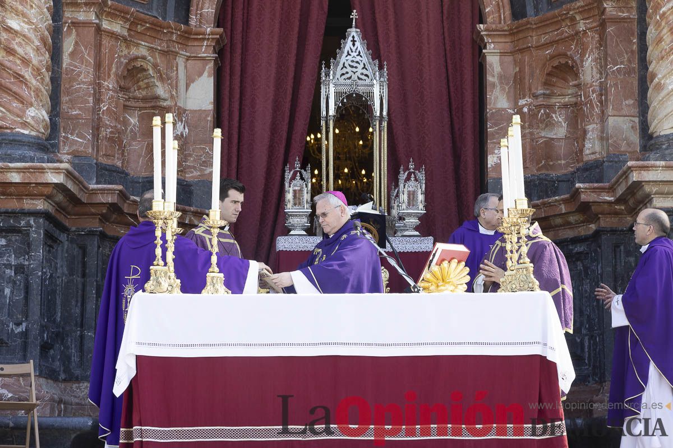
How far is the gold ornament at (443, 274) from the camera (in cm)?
523.4
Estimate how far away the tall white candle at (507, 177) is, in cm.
492.2
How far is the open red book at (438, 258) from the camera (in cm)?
526.6
